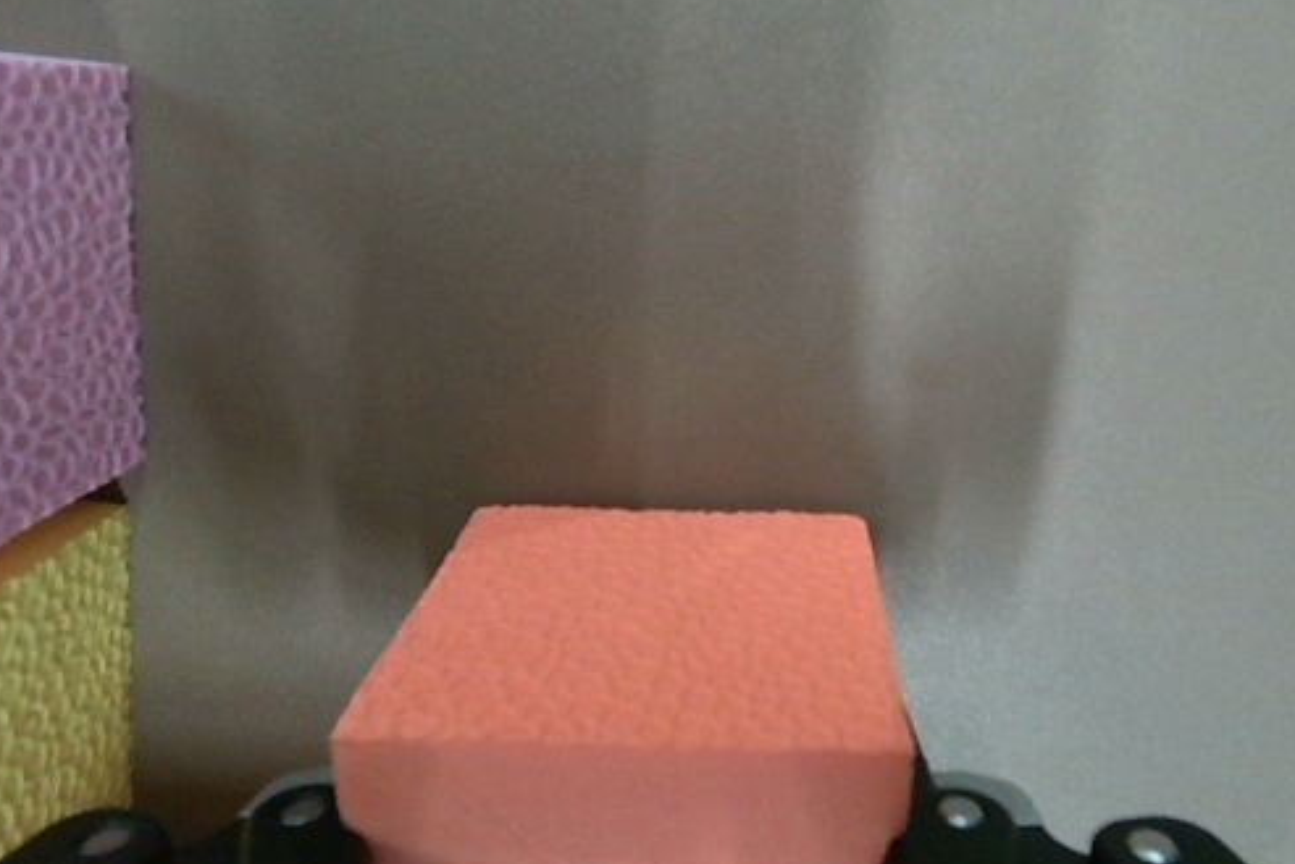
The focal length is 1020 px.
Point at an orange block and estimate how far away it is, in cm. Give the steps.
Location: (626, 749)
Edge pixels: (332, 747), (912, 747)
Span in the image = 912 - 332 = 580 px
Actual span ≈ 5.8 cm
Distance from the camera = focal length × actual span / span in the image = 1020 × 5.8 / 580 = 10.2 cm
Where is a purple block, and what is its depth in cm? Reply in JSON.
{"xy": [9, 342], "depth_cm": 12.6}
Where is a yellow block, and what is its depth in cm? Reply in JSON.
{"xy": [1, 665], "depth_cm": 13.5}
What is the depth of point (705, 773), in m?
0.10
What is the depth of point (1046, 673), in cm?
16.6
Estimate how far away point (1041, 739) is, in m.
0.17
